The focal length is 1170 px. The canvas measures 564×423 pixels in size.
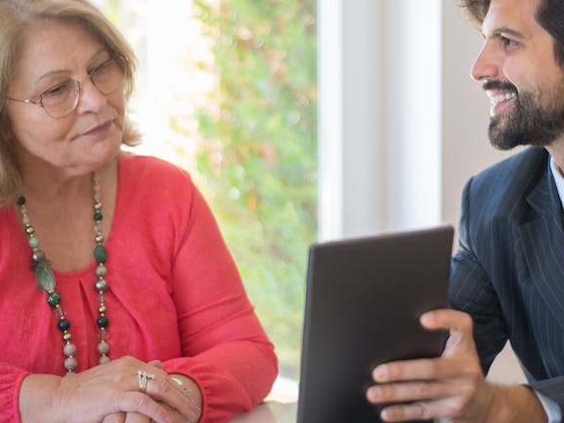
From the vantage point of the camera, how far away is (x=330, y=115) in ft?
10.1

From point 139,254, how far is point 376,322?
78 cm

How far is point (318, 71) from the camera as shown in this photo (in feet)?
10.2

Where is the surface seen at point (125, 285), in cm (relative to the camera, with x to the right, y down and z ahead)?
(-26, 12, 198)

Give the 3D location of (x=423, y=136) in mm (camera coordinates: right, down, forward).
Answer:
(364, -194, 2986)

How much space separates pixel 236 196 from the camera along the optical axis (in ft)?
9.91

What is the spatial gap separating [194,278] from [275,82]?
114 centimetres

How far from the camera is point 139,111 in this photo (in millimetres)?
2802

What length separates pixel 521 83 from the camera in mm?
2001

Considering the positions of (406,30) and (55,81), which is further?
(406,30)

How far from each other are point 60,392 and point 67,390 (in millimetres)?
10

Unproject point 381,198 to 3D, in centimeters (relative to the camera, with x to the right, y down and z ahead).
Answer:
(27, -4, 312)

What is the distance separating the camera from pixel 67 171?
2.04 meters

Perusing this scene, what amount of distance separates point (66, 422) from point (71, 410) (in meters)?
0.02

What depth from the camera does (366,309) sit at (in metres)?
1.28

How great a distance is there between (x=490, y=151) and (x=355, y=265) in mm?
1795

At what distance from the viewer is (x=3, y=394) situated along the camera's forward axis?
1665 millimetres

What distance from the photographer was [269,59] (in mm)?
3053

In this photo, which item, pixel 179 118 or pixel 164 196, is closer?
pixel 164 196

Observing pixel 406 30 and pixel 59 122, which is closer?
pixel 59 122

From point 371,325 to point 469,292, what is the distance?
0.73 meters
